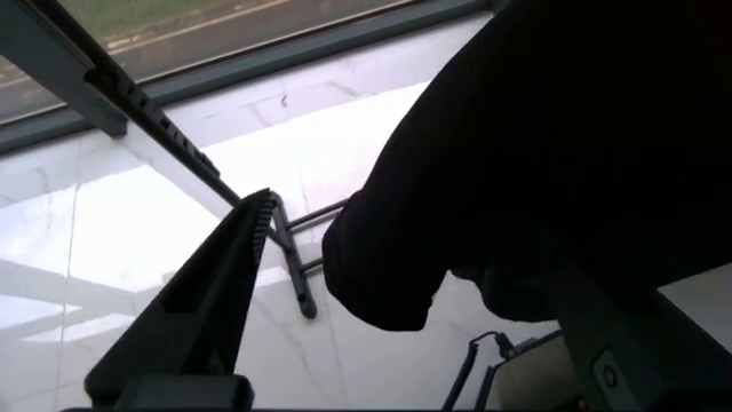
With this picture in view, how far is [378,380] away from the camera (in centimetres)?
94.0

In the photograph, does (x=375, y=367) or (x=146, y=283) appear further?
(x=146, y=283)

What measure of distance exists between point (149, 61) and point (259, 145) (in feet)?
1.589

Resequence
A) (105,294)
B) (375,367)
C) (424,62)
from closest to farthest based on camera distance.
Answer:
(375,367) → (105,294) → (424,62)

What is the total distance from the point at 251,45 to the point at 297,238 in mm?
754

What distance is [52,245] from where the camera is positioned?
1200 mm

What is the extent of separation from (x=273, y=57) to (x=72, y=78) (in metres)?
0.635

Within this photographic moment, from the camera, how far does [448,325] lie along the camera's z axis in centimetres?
97.6

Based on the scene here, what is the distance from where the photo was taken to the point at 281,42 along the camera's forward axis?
137.1 centimetres

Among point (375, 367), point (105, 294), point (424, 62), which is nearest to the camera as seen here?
point (375, 367)

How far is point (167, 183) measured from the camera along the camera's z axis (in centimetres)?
125.3

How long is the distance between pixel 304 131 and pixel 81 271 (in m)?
0.826

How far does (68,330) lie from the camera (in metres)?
1.075

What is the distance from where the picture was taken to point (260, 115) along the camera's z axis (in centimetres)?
132.2

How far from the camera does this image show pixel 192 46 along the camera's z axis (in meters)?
1.284

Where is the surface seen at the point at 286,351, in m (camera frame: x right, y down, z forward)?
(-0.196, 0.385, 0.991)

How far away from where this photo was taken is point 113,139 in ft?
4.446

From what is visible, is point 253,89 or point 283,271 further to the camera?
point 253,89

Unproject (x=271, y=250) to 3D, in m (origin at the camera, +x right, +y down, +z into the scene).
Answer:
(-0.264, 0.127, 1.113)

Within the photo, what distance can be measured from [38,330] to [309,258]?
0.818 meters

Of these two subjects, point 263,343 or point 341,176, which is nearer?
point 263,343

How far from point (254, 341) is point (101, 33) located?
1055mm

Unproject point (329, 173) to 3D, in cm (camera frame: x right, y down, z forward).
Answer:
(-9.7, -10.9, 119.9)
